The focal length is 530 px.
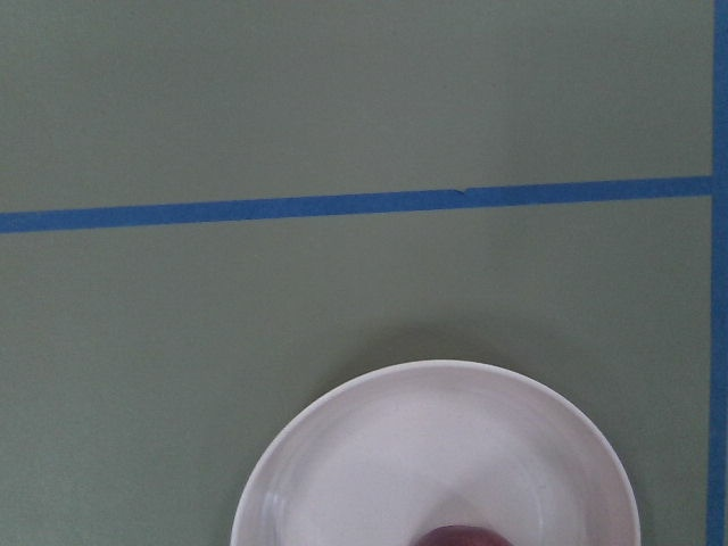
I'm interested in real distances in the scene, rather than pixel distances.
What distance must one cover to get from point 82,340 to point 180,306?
0.159ft

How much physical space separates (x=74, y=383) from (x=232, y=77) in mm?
158

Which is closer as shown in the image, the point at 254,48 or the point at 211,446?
the point at 254,48

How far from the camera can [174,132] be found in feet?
0.757

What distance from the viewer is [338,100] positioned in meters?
0.229

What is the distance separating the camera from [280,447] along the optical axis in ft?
0.787

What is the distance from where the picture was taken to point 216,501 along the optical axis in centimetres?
25.4

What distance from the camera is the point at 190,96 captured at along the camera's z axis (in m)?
0.229

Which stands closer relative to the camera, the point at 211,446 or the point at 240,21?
the point at 240,21

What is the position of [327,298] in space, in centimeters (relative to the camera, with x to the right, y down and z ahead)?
(-1.7, 1.1, 24.0)

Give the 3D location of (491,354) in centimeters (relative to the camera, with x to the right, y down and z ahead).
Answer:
(5.9, 3.7, 24.5)

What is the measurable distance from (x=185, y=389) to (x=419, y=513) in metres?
0.124

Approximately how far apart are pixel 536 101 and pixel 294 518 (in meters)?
0.219

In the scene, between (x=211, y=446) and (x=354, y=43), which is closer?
(x=354, y=43)

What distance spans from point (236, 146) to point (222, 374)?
10.4cm

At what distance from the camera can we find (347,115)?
0.230 metres

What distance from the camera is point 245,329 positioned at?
242 millimetres

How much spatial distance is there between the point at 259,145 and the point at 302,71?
3.6 centimetres

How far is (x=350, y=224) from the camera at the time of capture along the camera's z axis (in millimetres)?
236

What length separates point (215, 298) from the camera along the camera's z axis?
240mm

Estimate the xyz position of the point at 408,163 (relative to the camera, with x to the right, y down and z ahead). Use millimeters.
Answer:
(20, -49, 233)
